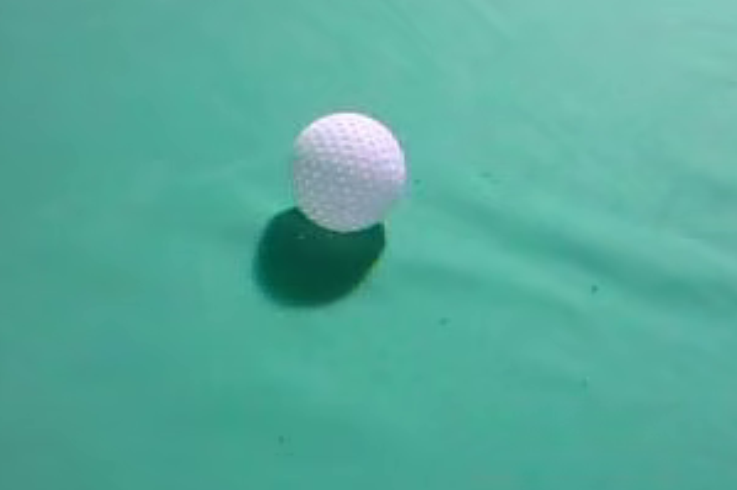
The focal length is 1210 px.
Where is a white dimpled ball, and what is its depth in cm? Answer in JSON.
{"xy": [348, 171], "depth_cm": 38.9}
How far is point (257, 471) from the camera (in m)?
0.350
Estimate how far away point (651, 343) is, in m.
0.385
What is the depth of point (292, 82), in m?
0.475
